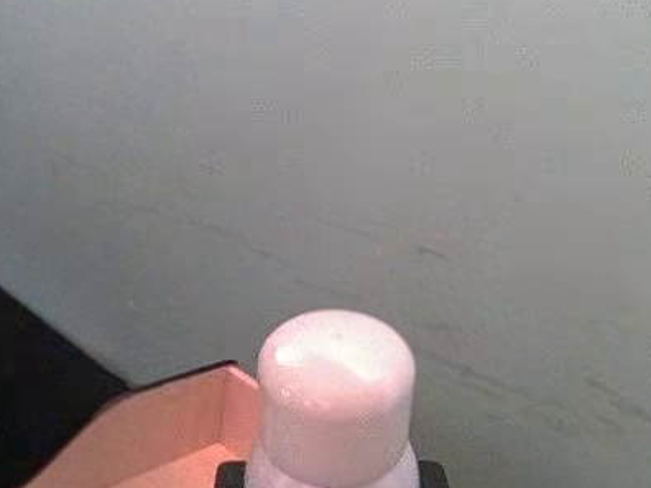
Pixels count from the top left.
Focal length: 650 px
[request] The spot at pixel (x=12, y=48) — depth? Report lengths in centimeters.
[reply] Around 64.4 cm.
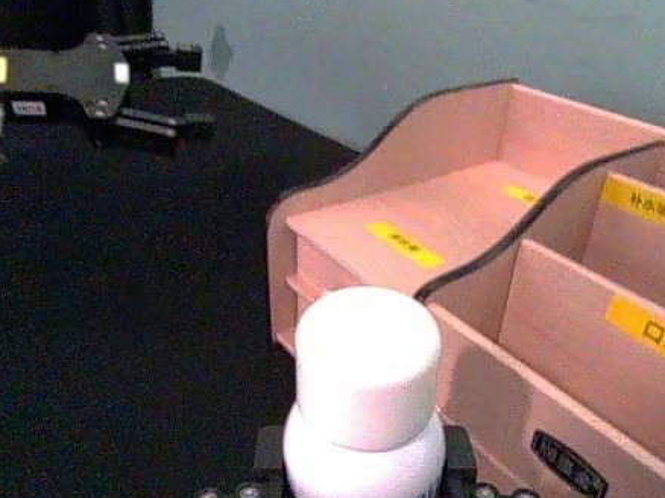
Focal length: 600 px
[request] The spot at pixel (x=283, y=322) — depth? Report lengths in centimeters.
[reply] Around 36.0 cm.
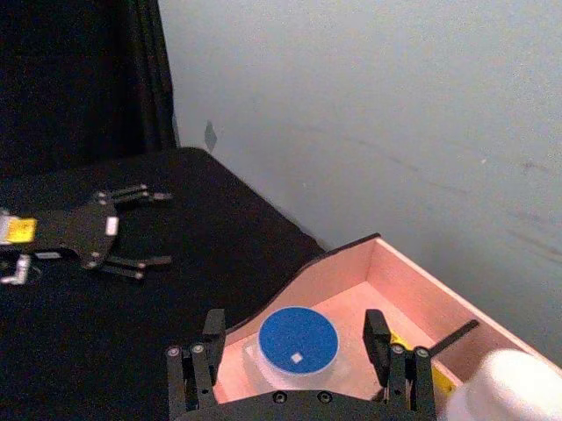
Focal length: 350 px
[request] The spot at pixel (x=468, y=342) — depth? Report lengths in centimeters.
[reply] Around 25.1 cm.
